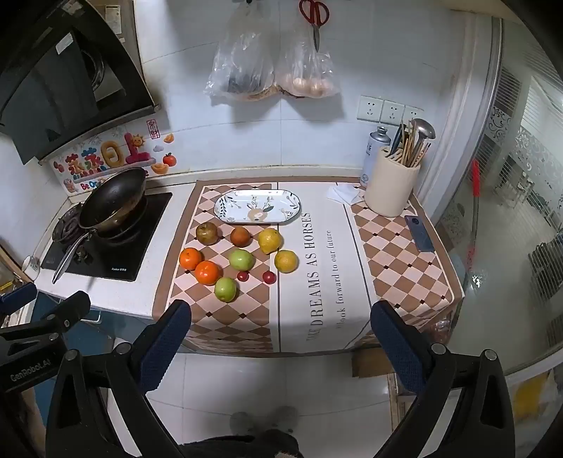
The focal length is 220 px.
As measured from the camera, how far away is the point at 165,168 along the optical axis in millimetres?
781

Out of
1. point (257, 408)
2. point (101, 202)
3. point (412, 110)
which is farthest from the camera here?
point (257, 408)

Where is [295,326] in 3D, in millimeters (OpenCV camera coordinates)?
(36, 202, 479)

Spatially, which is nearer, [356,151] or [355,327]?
[355,327]

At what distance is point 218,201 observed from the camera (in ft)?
2.31

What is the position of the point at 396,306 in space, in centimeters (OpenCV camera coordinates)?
(29.6, 17.1, 47.8)

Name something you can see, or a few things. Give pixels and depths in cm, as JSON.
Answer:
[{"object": "oval patterned plate", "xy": [257, 205], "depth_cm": 71.2}, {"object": "checkered mat", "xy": [229, 317], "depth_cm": 47.9}, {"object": "black wok", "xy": [112, 199], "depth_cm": 66.4}, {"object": "dark phone", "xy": [418, 233], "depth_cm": 62.8}, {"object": "cream utensil holder", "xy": [390, 185], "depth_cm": 59.8}]

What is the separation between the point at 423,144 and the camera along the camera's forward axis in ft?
1.68

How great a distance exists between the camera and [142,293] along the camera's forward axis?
511 millimetres

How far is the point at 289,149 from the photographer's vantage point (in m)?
0.75

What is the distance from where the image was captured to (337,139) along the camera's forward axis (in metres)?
0.71

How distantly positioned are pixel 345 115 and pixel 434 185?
1.460 feet

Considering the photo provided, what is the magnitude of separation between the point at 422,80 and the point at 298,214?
2.250 ft

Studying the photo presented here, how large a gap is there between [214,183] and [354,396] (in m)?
1.29

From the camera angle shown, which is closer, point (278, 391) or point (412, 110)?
point (412, 110)

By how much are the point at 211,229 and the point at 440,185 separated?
2.820 ft

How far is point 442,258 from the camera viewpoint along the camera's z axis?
56.4cm

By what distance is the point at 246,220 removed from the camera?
0.67m
